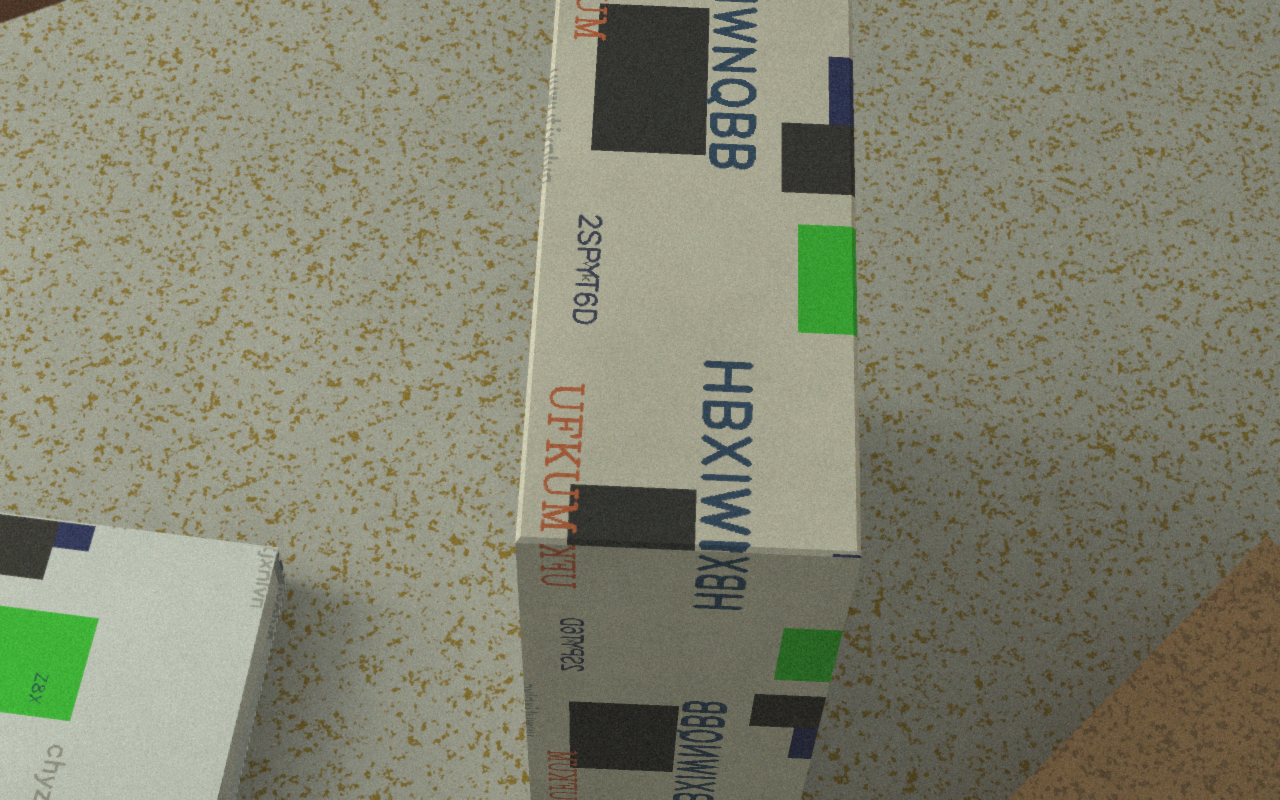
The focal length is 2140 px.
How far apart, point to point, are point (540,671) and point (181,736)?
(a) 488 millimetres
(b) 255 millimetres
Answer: (b) 255 millimetres
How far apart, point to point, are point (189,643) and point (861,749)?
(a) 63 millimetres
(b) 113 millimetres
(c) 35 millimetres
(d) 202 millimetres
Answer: (d) 202 millimetres
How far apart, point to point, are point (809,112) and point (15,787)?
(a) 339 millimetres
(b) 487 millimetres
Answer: (a) 339 millimetres
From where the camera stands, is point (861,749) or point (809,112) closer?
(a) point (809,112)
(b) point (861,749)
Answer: (a) point (809,112)
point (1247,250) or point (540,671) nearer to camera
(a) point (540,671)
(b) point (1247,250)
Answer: (a) point (540,671)
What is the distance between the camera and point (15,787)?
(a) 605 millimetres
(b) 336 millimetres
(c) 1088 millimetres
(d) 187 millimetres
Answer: (a) 605 millimetres
